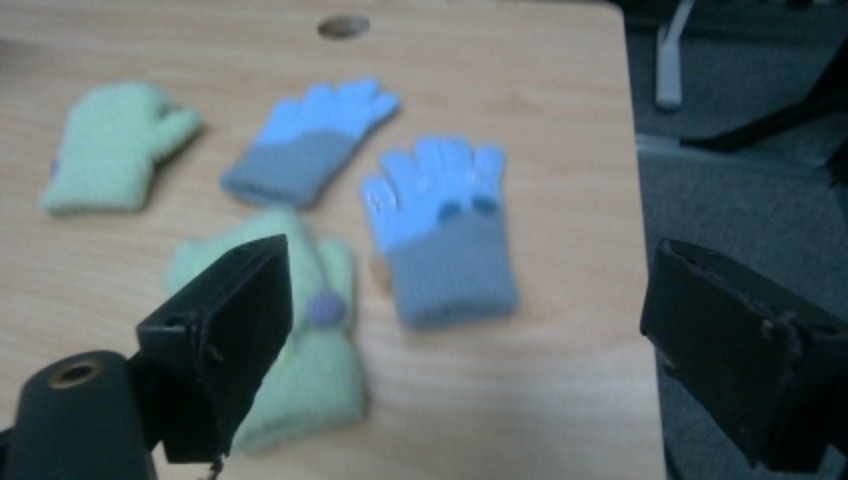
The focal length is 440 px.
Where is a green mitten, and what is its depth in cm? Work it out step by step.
Location: (129, 129)
Edge pixels: (66, 212), (157, 88)
Span in pixels = √((157 - 66)² + (212 - 88)²) = 154 px
Actual span ≈ 10.2 cm
Depth = focal length · actual span / span in pixels = 440 · 10.2 / 154 = 29.1 cm
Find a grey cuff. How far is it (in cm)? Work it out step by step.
Location: (451, 273)
Edge pixels: (393, 281), (507, 260)
Span in pixels = √((507 - 393)² + (281 - 260)²) = 116 px
Actual span ≈ 5.5 cm
Depth = focal length · actual span / span in pixels = 440 · 5.5 / 116 = 20.9 cm
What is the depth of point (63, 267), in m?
0.23
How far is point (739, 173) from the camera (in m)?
1.09
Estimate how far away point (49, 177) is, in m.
0.28
